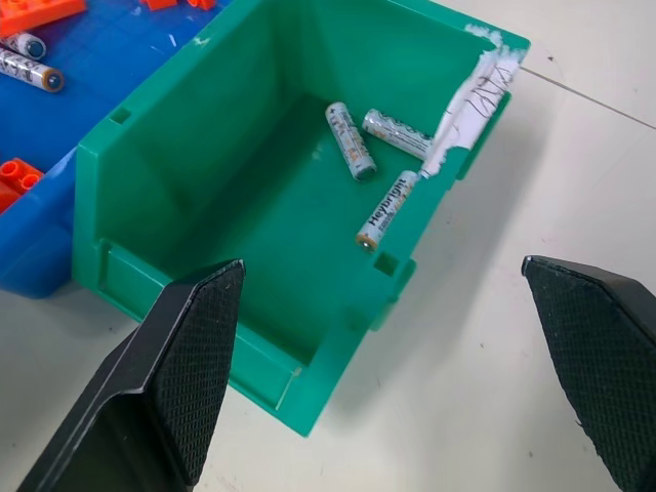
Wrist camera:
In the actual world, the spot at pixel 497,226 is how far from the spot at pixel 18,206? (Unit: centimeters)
That's roughly 22.9 cm.

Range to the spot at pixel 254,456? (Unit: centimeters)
About 17.2 cm.

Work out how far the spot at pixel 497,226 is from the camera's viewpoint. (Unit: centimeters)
Its depth is about 23.0 cm.

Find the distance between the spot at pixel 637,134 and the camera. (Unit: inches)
The camera is 10.4 in from the spot at pixel 637,134.

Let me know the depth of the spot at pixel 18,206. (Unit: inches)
6.0 in from the camera.

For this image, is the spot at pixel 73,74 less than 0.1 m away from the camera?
no

